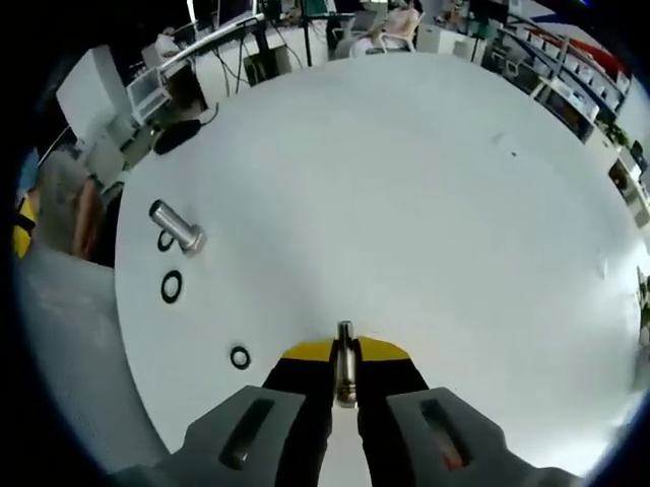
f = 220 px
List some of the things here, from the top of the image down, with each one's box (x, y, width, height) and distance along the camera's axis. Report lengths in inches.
- black computer mouse: [153, 120, 49, 35], 10.8 in
- silver metal bolt: [149, 200, 57, 56], 6.7 in

